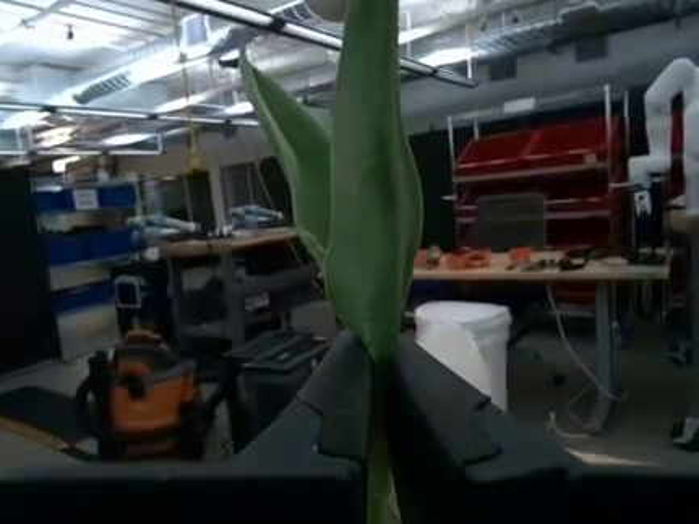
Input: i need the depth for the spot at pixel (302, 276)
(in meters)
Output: 3.77 m.
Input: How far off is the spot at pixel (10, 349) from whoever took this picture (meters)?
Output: 3.86 m.
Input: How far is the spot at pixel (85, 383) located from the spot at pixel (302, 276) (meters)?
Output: 1.58 m.
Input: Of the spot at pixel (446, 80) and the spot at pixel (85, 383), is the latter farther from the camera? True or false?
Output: False.
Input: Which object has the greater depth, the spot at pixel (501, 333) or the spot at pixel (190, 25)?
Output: The spot at pixel (190, 25).
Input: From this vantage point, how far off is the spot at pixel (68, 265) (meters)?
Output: 4.42 m.
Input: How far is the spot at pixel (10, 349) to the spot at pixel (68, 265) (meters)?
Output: 0.86 m.
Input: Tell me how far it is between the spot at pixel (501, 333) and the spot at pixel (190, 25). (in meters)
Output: 3.73 m.
